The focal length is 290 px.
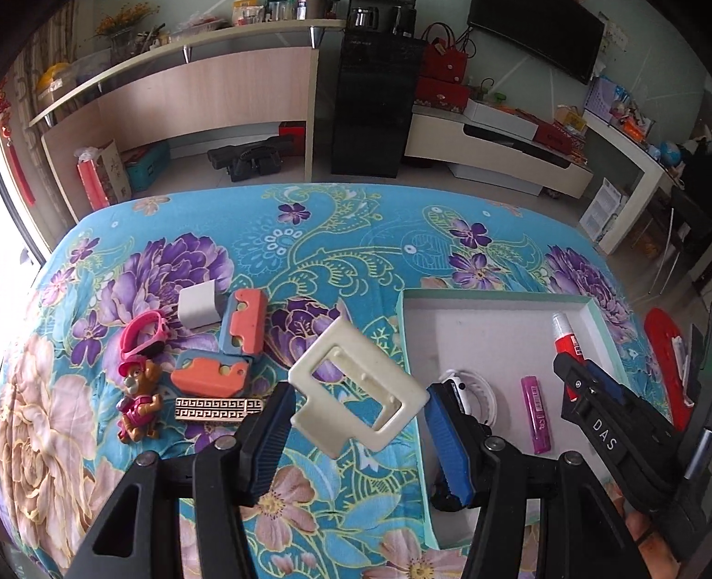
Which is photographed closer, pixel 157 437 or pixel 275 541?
pixel 275 541

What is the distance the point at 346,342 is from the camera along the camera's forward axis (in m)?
0.11

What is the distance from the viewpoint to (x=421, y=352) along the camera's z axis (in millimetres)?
260

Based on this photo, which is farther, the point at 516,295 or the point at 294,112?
the point at 294,112

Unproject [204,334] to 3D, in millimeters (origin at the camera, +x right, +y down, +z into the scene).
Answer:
(-151, 43, 252)

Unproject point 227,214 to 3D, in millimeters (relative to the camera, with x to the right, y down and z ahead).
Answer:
(-179, -108, 361)

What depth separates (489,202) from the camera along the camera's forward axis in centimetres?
44.9

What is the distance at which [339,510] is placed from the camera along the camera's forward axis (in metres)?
0.17

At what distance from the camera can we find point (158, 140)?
1.11 meters

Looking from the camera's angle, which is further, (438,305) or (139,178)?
(139,178)

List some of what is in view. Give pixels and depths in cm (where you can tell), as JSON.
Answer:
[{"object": "pink band", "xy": [141, 337]}, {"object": "white watch", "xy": [474, 389]}, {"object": "purple stick", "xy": [535, 413], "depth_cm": 21.2}, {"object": "cream plastic bracket", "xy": [356, 395]}, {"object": "blue floral cloth", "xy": [352, 246], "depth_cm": 33.9}, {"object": "toy pup", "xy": [137, 395], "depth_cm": 17.8}]

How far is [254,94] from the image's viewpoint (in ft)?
3.46

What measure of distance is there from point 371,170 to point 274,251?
1.11 metres

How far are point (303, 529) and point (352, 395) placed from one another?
12.2 centimetres

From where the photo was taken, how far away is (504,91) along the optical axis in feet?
4.05

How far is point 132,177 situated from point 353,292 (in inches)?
59.87

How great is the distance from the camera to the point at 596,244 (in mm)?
1312

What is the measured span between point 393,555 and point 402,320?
0.20 metres
